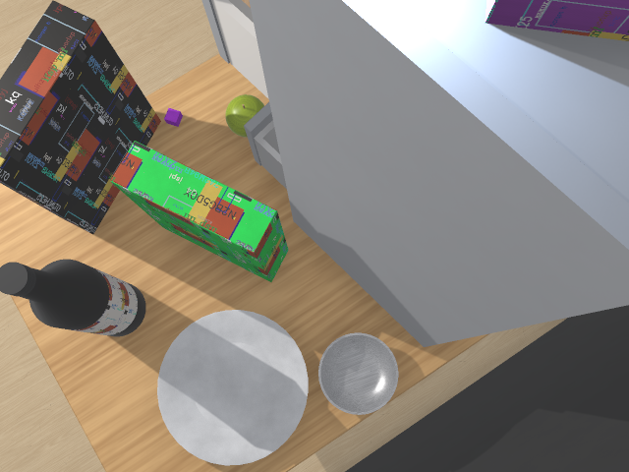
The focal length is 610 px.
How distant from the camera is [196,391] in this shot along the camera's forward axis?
0.82 m

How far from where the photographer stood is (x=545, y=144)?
249 millimetres

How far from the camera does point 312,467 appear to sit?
55.75 inches

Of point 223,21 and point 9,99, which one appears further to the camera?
point 9,99

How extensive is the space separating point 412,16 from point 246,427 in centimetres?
66.3

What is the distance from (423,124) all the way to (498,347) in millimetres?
1276

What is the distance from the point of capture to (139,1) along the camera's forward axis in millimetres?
1679

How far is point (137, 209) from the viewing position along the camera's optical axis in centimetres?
88.1

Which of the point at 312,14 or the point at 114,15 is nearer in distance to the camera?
the point at 312,14

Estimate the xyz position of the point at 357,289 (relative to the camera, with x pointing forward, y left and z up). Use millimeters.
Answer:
(852, -60, -75)

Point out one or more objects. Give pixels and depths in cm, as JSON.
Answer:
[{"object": "plate", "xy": [232, 387], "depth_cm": 82.2}, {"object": "cube", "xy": [173, 117], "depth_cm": 89.1}, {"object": "box", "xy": [203, 210], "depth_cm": 64.8}, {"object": "bowl", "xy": [358, 374], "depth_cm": 82.4}]

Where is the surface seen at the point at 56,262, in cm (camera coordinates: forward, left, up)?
(66.6, 28.2, -2.8)

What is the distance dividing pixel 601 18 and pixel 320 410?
0.67 m

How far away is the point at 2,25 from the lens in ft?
5.48

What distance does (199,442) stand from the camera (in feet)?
2.62

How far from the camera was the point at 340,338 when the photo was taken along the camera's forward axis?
2.663 ft

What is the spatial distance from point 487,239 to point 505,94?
0.11 metres

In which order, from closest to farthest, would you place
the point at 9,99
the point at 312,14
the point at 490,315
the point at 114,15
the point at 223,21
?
the point at 312,14 → the point at 490,315 → the point at 223,21 → the point at 9,99 → the point at 114,15
